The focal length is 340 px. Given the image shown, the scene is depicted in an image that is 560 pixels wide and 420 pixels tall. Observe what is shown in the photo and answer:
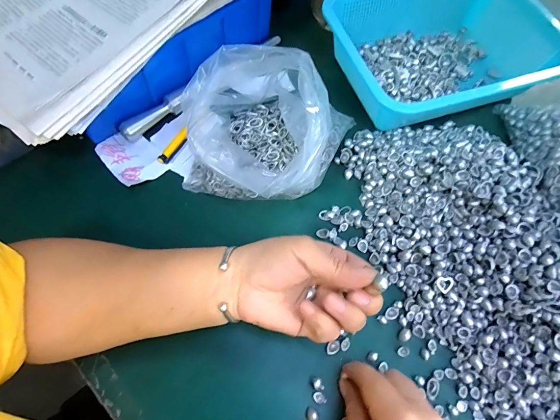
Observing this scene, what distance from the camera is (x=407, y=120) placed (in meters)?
0.406

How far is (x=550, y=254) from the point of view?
303 millimetres

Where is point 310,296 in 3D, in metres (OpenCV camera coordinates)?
(0.024, 0.066, 0.260)

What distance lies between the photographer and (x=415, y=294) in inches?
12.77

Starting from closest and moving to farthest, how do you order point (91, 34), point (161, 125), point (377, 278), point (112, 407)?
1. point (377, 278)
2. point (112, 407)
3. point (91, 34)
4. point (161, 125)

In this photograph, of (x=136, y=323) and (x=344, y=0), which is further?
(x=344, y=0)

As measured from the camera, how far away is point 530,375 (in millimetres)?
286

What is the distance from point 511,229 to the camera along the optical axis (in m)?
0.316

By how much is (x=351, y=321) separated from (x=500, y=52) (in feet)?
1.431

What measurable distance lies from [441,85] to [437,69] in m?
0.026

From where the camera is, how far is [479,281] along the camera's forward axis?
308 millimetres

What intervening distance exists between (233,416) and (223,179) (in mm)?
216

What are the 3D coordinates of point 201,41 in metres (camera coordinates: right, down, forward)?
(-0.086, -0.186, 0.376)

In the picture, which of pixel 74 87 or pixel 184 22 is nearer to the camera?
pixel 74 87

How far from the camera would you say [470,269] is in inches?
12.51

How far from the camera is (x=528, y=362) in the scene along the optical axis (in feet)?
0.948

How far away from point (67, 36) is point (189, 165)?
15.7 centimetres

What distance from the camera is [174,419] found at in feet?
0.908

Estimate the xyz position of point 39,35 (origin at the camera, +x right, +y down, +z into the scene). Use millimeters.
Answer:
(-217, -157, 308)

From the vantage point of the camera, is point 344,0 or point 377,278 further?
point 344,0

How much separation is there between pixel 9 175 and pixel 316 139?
0.317 meters

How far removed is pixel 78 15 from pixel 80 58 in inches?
2.32

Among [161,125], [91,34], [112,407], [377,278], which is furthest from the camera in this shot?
[161,125]
